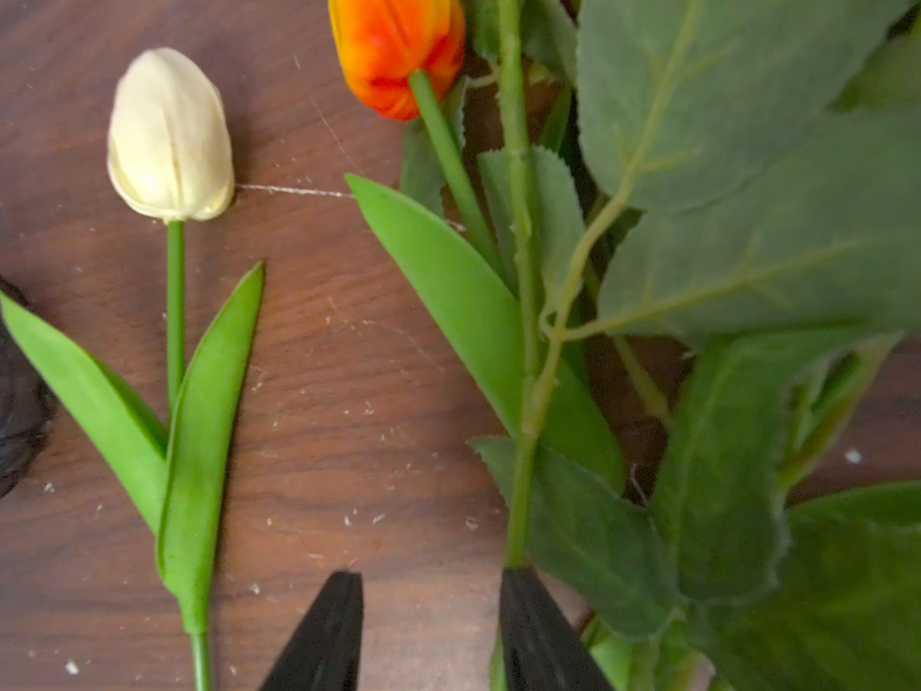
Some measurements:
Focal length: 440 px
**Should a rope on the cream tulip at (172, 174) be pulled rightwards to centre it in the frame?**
yes

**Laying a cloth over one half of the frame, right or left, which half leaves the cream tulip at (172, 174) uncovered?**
right

